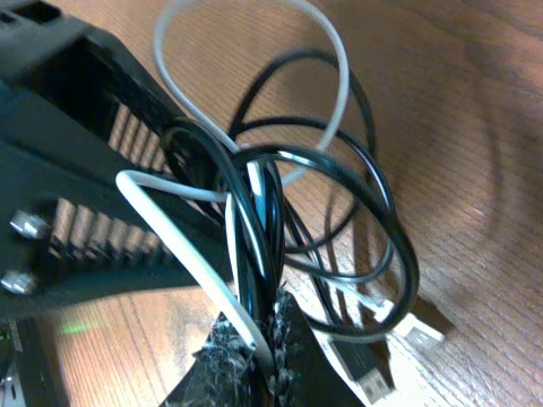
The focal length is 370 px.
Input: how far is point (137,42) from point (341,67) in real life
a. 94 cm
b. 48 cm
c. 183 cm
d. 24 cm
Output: d.
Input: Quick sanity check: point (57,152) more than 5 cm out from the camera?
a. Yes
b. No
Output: a.
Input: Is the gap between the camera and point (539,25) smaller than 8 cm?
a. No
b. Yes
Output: a.
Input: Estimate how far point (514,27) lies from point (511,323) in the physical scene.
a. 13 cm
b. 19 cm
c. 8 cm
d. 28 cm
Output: a.
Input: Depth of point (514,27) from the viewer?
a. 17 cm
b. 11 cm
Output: a.
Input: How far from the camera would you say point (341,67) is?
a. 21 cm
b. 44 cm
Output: a.
